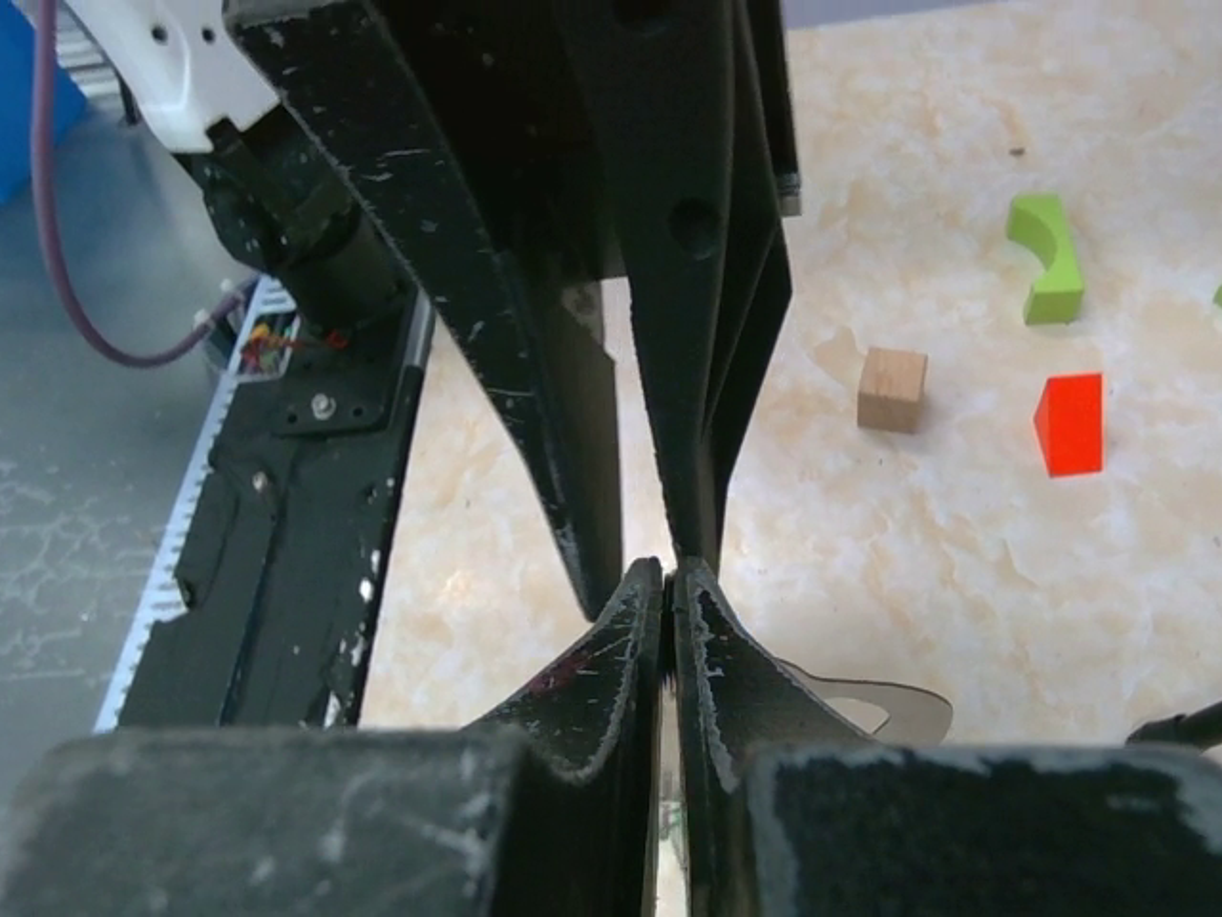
- Across, is the wooden cube at (892, 388) bigger than 5 cm? Return a boolean.
- false
- How far into the scene is the wooden cube at (892, 388), counting from the camera? Round it.
- 40 cm
